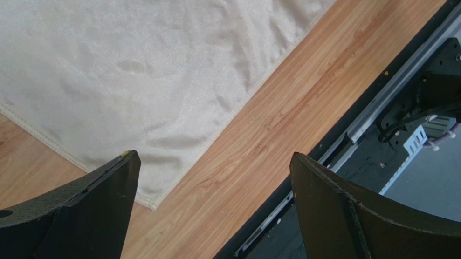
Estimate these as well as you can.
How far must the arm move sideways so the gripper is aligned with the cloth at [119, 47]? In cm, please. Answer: 9.5 cm left
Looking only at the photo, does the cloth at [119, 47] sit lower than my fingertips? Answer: no
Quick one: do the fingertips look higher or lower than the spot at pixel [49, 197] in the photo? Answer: higher
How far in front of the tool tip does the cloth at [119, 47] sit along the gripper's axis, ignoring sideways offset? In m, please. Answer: approximately 0.164 m
